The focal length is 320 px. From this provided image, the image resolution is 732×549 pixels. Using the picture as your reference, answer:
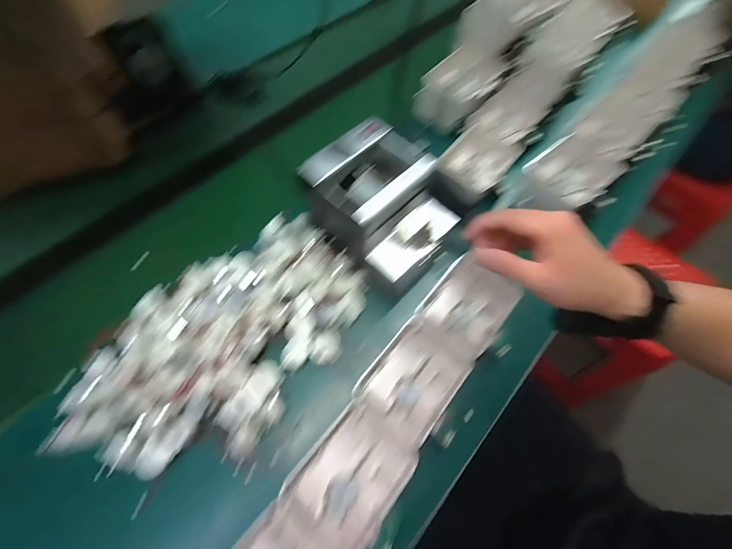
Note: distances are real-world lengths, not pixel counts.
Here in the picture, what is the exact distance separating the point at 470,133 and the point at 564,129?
0.23 meters

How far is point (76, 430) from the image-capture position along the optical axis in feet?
1.20

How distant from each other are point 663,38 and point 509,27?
0.65 meters

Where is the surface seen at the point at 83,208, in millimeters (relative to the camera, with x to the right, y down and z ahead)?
(-597, -140, 670)

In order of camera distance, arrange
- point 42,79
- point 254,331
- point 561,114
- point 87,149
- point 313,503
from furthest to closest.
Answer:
point 561,114 > point 87,149 > point 42,79 > point 254,331 > point 313,503

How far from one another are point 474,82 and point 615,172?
0.28 meters

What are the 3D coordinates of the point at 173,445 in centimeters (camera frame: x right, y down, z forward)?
(-21.7, 19.3, 35.8)

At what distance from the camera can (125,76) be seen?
1.839 ft

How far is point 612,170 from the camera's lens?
0.50 metres

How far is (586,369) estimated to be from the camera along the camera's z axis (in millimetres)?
696

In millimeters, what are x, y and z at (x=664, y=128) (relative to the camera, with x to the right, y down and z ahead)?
(527, -258, 560)

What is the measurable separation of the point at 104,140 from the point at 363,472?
0.72m

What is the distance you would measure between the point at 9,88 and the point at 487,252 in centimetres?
76.1

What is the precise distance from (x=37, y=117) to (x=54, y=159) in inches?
2.99

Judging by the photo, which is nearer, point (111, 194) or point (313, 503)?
point (313, 503)

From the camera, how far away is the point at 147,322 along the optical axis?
415 millimetres

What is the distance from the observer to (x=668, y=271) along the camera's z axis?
0.79m

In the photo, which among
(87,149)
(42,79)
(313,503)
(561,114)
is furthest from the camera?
(561,114)

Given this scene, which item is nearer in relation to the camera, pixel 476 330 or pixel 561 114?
pixel 476 330

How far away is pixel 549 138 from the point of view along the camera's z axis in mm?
686

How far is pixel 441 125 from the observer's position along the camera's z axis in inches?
24.64

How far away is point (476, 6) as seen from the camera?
56.6 cm

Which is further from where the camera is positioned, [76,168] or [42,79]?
[76,168]
